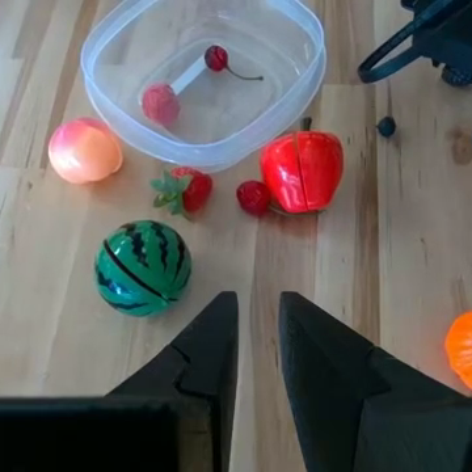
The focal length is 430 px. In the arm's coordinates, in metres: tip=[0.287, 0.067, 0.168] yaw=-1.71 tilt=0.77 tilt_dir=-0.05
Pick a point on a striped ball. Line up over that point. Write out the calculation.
Striped ball: pixel (143, 266)
Where the gripper would land: (271, 382)
Offset right in the picture ~ -0.071 m
Offset up in the picture ~ 0.061 m
Picture right, in the arm's axes = (cos(yaw), sin(yaw)) = (cos(-1.71), sin(-1.71)) = (-0.139, -0.990)
Picture up, in the arm's axes = (-sin(yaw), cos(yaw)) = (0.990, -0.139)
Move = offset right * picture right + offset up * picture up = -0.071 * (-0.139, -0.990) + 0.061 * (0.990, -0.139) = (0.070, 0.062) m
New position = tip + move = (0.287, 0.067) + (0.070, 0.062) = (0.357, 0.129) m
Distance to move = sqrt(0.070**2 + 0.062**2) = 0.094 m
Lined up already (within 0.02 m)? 0.094 >= 0.02, so no
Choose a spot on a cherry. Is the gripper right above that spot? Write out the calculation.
Cherry: pixel (216, 58)
Where the gripper would land: (271, 382)
Offset right in the picture ~ -0.034 m
Offset up in the picture ~ 0.262 m
Picture right, in the arm's axes = (cos(yaw), sin(yaw)) = (cos(-1.71), sin(-1.71)) = (-0.139, -0.990)
Picture up, in the arm's axes = (-sin(yaw), cos(yaw)) = (0.990, -0.139)
Move = offset right * picture right + offset up * picture up = -0.034 * (-0.139, -0.990) + 0.262 * (0.990, -0.139) = (0.264, -0.003) m
New position = tip + move = (0.287, 0.067) + (0.264, -0.003) = (0.551, 0.064) m
Distance to move = sqrt(0.264**2 + (-0.003)**2) = 0.264 m
Lined up (within 0.02 m)? 0.264 >= 0.02, so no
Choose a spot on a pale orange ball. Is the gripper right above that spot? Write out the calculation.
Pale orange ball: pixel (84, 150)
Where the gripper would land: (271, 382)
Offset right in the picture ~ -0.127 m
Offset up in the picture ~ 0.160 m
Picture right, in the arm's axes = (cos(yaw), sin(yaw)) = (cos(-1.71), sin(-1.71)) = (-0.139, -0.990)
Picture up, in the arm's axes = (-sin(yaw), cos(yaw)) = (0.990, -0.139)
Move = offset right * picture right + offset up * picture up = -0.127 * (-0.139, -0.990) + 0.160 * (0.990, -0.139) = (0.176, 0.103) m
New position = tip + move = (0.287, 0.067) + (0.176, 0.103) = (0.463, 0.170) m
Distance to move = sqrt(0.176**2 + 0.103**2) = 0.204 m
Lined up (within 0.02 m)? 0.204 >= 0.02, so no
